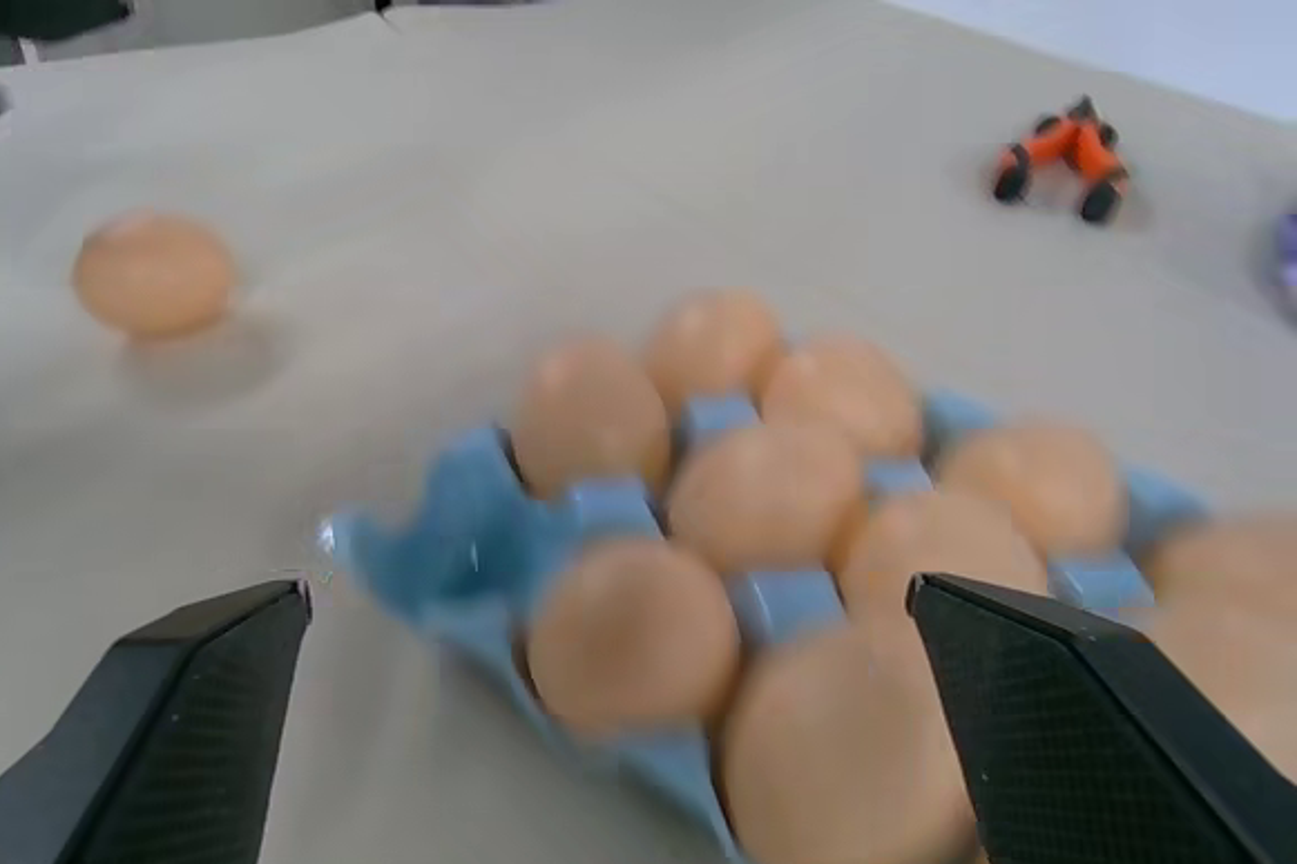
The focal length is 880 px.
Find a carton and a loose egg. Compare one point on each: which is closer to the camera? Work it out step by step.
Carton: pixel (454, 543), depth ≈ 21.5 cm
Loose egg: pixel (155, 273), depth ≈ 28.9 cm
Depths: 21.5 < 28.9
Answer: carton
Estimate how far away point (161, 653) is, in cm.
7.3
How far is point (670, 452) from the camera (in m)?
0.227
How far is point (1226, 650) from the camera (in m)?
0.160
